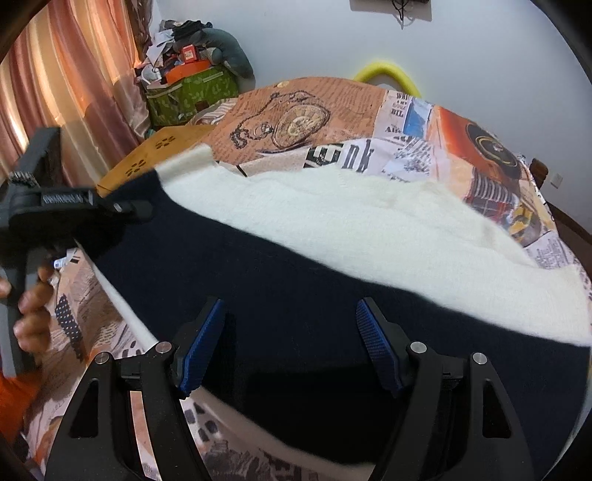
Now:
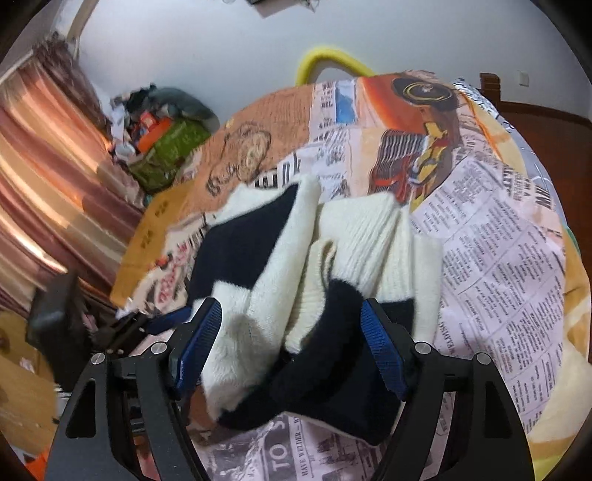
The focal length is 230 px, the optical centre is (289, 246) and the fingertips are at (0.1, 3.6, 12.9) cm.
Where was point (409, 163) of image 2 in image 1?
[504, 210]
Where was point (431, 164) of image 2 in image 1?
[523, 222]
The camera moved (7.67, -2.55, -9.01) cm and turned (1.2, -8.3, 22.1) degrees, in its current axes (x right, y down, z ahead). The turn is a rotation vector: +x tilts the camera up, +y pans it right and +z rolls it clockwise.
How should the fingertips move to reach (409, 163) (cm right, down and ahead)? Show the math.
Same point in image 1: (504, 210)
Lens distortion: too large to triangulate
Estimated depth ≈ 21.2 cm
Right of the camera ≈ 13.0 cm
Down from the camera ≈ -9.0 cm
Offset = (right, down, depth) − fingertips = (13.0, -9.0, 21.2) − (0.1, 3.6, 12.9) = (12.9, -12.6, 8.3) cm
Between the fingers? no
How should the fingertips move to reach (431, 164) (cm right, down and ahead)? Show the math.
Same point in image 1: (523, 222)
Lens distortion: too large to triangulate
Estimated depth ≈ 19.2 cm
Right of the camera ≈ 14.7 cm
Down from the camera ≈ -8.5 cm
Offset = (right, down, depth) − fingertips = (14.7, -8.5, 19.2) − (0.1, 3.6, 12.9) = (14.6, -12.1, 6.3) cm
Between the fingers? no
